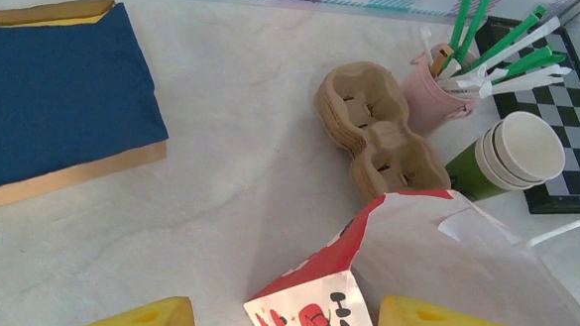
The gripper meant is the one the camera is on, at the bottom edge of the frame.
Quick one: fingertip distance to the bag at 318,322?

173 mm

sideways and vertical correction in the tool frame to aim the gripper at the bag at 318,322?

23 mm to the right, 128 mm down

